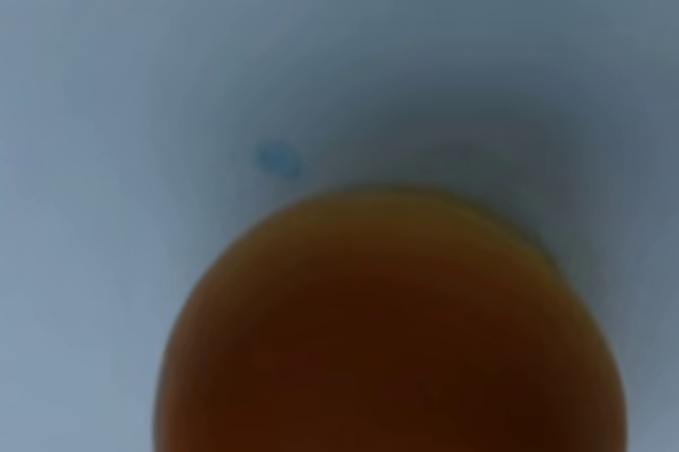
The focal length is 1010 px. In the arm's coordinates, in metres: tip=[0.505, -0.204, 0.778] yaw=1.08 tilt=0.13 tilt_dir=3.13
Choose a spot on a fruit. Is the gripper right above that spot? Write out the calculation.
Fruit: at (390, 363)
Spot straight below the gripper: (364, 325)
Gap right in the picture ≈ 0.004 m
Gap up in the picture ≈ -0.005 m
Picture right, in the arm's axes = (cos(yaw), sin(yaw)) = (cos(1.08), sin(1.08)) = (0.471, 0.882)
Picture up, in the arm's axes = (-sin(yaw), cos(yaw)) = (-0.882, 0.471)
Move = gap right * picture right + gap up * picture up = 0.004 * (0.471, 0.882) + (-0.005) * (-0.882, 0.471) = (0.006, 0.001) m
Goal = tip + move = (0.505, -0.204) + (0.006, 0.001) = (0.511, -0.203) m
Distance to move = sqrt(0.006^2 + 0.001^2) = 0.006 m
Lined up (within 0.02 m)? 0.006 < 0.02, so yes
